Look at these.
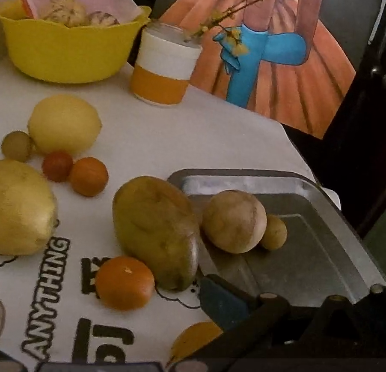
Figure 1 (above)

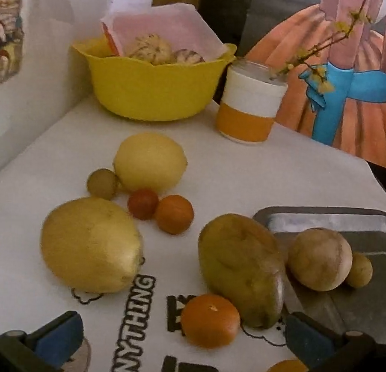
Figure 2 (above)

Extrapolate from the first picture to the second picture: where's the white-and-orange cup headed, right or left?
right
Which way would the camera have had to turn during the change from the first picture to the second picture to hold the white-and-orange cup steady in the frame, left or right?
right
